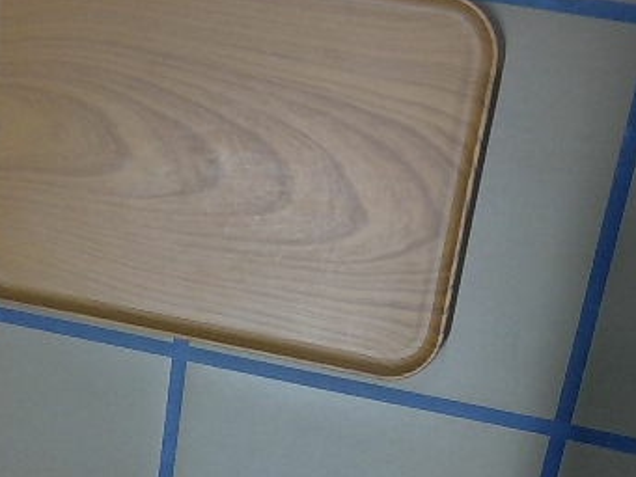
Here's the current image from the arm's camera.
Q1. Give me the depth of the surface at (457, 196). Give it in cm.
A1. 49cm

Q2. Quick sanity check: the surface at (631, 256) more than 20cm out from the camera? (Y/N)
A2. Y

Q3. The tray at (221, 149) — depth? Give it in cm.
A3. 52cm

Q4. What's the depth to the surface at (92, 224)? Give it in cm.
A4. 54cm

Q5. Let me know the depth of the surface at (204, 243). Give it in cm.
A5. 53cm

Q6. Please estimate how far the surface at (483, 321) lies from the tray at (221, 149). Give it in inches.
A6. 7in

